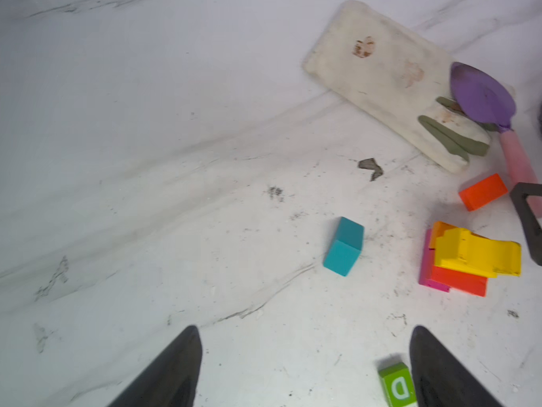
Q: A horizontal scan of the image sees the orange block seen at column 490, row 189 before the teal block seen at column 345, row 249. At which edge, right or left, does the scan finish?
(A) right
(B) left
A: B
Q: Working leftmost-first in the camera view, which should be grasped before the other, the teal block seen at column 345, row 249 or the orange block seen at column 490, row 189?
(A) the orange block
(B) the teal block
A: B
